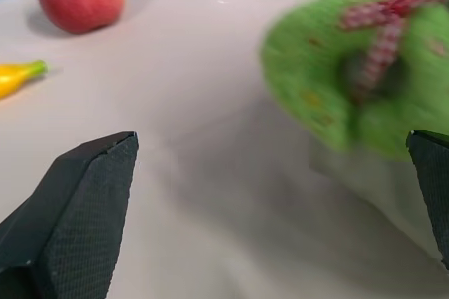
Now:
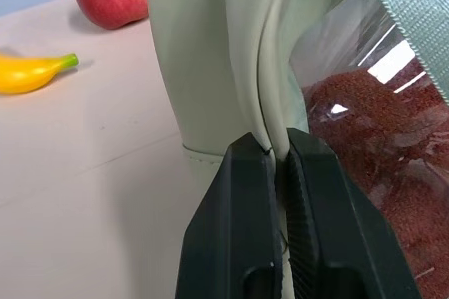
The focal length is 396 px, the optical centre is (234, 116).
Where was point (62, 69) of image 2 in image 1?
[29, 77]
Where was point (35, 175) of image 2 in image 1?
[13, 193]
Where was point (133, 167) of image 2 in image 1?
hidden
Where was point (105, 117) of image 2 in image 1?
[84, 128]
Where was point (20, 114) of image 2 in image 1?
out of view
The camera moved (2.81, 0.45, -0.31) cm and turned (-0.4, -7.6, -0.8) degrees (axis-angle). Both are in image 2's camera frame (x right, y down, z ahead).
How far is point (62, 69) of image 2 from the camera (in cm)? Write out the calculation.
In image 1: (29, 77)
Lens distortion: small
With the camera's turn undone = (29, 77) rotated by (0.4, 7.6, 0.8) degrees = (92, 74)
Disparity in x = 92 - 62 = 30 px
Pixels from centre = 92 - 234 = -142 px
Depth = (focal length · move right - pixels from centre · move ahead) / disparity = (396 · 2.81 - (-142) · (-0.31)) / 30 = (1112.76 - 44.02) / 30 = 1068.74 / 30 = 35.6 cm
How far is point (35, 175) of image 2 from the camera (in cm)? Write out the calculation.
In image 1: (13, 193)
Lens distortion: small
With the camera's turn undone = (13, 193) rotated by (0.4, 7.6, 0.8) degrees = (77, 183)
Disparity in x = 77 - 35 = 42 px
Pixels from centre = 77 - 234 = -157 px
Depth = (focal length · move right - pixels from centre · move ahead) / disparity = (396 · 2.81 - (-157) · (-0.31)) / 42 = (1112.76 - 48.67) / 42 = 1064.09 / 42 = 25.3 cm
